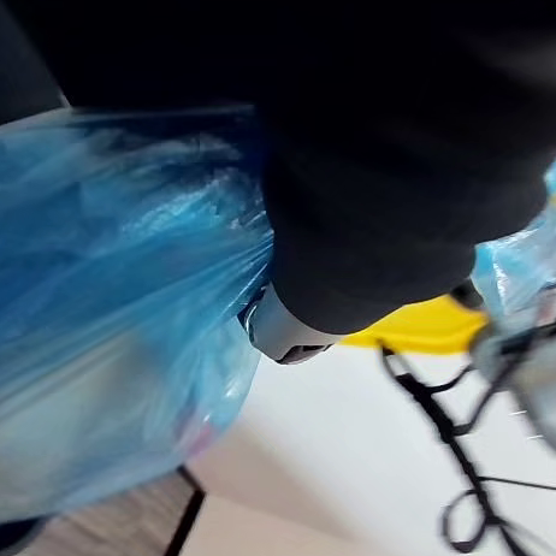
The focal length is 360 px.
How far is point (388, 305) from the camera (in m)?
0.086
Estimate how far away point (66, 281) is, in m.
0.095
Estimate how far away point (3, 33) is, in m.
0.197
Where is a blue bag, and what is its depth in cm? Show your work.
Pixel: (80, 254)
Opposite edges: (81, 114), (81, 503)
Span in pixels = 503 - 114 = 389 px
Physical span ~ 10.7 cm
Depth = focal length * physical span / span in pixels = 360 * 10.7 / 389 = 9.9 cm
